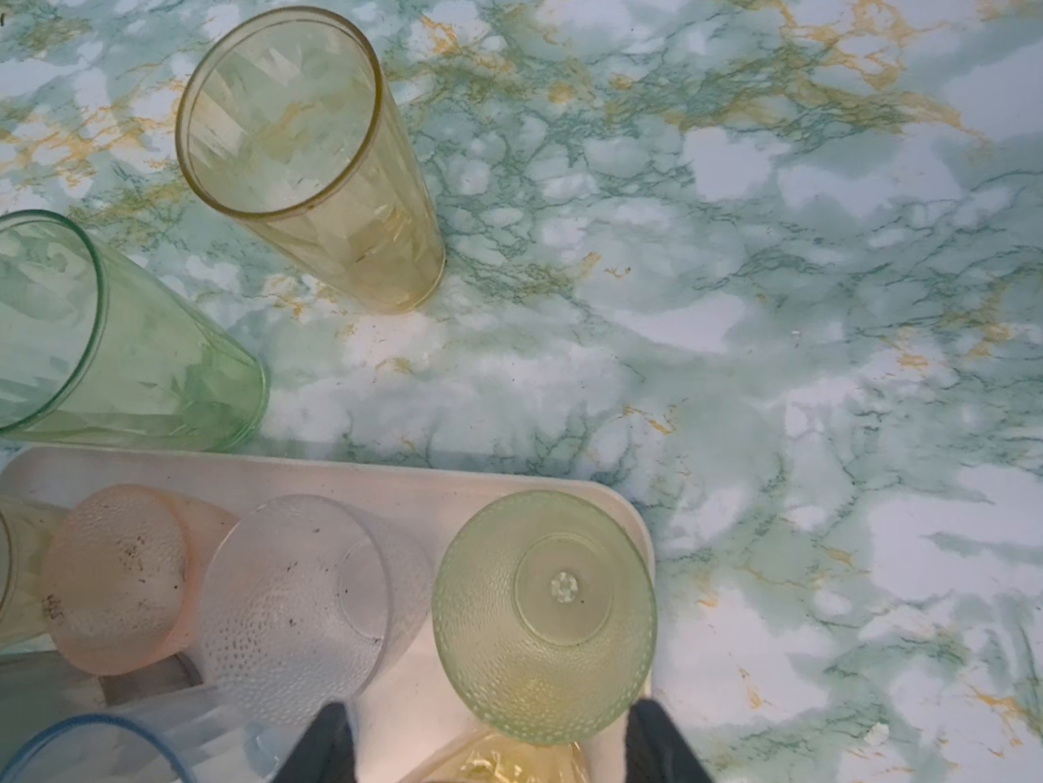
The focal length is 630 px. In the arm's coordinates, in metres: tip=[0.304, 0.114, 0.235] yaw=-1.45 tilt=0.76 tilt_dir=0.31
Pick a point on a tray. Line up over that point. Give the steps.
Tray: at (439, 511)
Where the gripper would land: (544, 638)
Gap right in the picture: about -0.061 m
Gap up in the picture: about 0.048 m
Picture right, in the arm's axes = (cos(yaw), sin(yaw)) = (cos(-1.45), sin(-1.45)) = (0.121, -0.993)
Picture up, in the arm's axes = (-sin(yaw), cos(yaw)) = (0.993, 0.121)
Move = gap right * picture right + gap up * picture up = -0.061 * (0.121, -0.993) + 0.048 * (0.993, 0.121) = (0.040, 0.066) m
New position = tip + move = (0.304, 0.114) + (0.040, 0.066) = (0.344, 0.180) m
Distance to move = sqrt(0.040^2 + 0.066^2) = 0.077 m
Lined up before moving (within 0.02 m)? 0.077 >= 0.02, so no
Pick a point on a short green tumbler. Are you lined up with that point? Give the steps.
Short green tumbler: at (89, 381)
Where the gripper would land: (544, 638)
Gap right in the picture: about -0.161 m
Gap up in the picture: about 0.083 m
Picture right, in the arm's axes = (cos(yaw), sin(yaw)) = (cos(-1.45), sin(-1.45)) = (0.121, -0.993)
Picture up, in the arm's axes = (-sin(yaw), cos(yaw)) = (0.993, 0.121)
Move = gap right * picture right + gap up * picture up = -0.161 * (0.121, -0.993) + 0.083 * (0.993, 0.121) = (0.063, 0.170) m
New position = tip + move = (0.304, 0.114) + (0.063, 0.170) = (0.367, 0.284) m
Distance to move = sqrt(0.063^2 + 0.170^2) = 0.181 m
Lined up (within 0.02 m)? 0.181 >= 0.02, so no
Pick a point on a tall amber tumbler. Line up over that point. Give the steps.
Tall amber tumbler: at (264, 76)
Where the gripper would land: (544, 638)
Gap right in the picture: about -0.107 m
Gap up in the picture: about 0.203 m
Picture right, in the arm's axes = (cos(yaw), sin(yaw)) = (cos(-1.45), sin(-1.45)) = (0.121, -0.993)
Picture up, in the arm's axes = (-sin(yaw), cos(yaw)) = (0.993, 0.121)
Move = gap right * picture right + gap up * picture up = -0.107 * (0.121, -0.993) + 0.203 * (0.993, 0.121) = (0.189, 0.131) m
New position = tip + move = (0.304, 0.114) + (0.189, 0.131) = (0.493, 0.245) m
Distance to move = sqrt(0.189^2 + 0.131^2) = 0.230 m
Lined up before moving (within 0.02 m)? 0.230 >= 0.02, so no
